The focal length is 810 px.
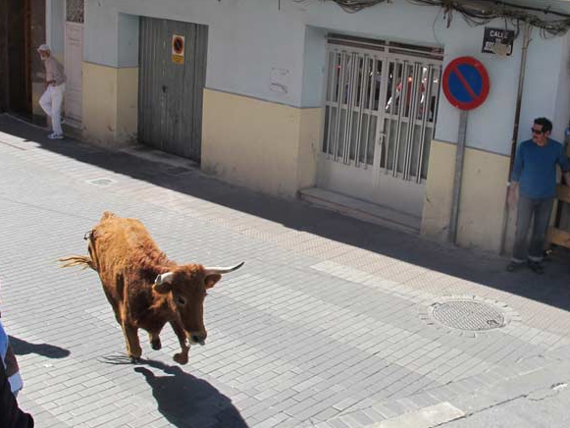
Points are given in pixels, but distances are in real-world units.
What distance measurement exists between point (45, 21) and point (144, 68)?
9.24ft

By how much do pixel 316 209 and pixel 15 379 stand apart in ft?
26.3

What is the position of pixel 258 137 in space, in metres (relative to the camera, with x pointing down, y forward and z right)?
(-1.20, 12.83, -0.41)

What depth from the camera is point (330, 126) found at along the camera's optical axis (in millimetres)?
12412

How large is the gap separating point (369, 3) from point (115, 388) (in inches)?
261

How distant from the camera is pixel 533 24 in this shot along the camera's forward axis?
9305 mm

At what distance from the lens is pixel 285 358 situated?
708 centimetres

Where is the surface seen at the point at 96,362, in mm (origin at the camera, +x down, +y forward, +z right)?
(1219, 6765, -1541)

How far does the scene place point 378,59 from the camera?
37.8 ft

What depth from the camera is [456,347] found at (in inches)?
296

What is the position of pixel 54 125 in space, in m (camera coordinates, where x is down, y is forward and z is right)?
(-1.71, 15.86, -4.42)

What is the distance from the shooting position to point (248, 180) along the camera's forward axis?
13183mm

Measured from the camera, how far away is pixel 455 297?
8.77m

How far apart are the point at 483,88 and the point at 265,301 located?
3809 mm

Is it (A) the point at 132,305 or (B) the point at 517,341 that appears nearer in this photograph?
(A) the point at 132,305

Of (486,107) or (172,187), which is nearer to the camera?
(486,107)

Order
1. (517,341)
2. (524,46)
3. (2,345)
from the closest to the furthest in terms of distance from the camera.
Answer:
(2,345), (517,341), (524,46)

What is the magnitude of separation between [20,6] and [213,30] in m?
6.29

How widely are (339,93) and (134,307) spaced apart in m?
6.85

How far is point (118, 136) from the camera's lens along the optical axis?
50.7 feet

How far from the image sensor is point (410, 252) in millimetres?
10234

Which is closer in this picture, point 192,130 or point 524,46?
point 524,46

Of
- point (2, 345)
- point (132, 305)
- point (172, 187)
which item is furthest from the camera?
point (172, 187)
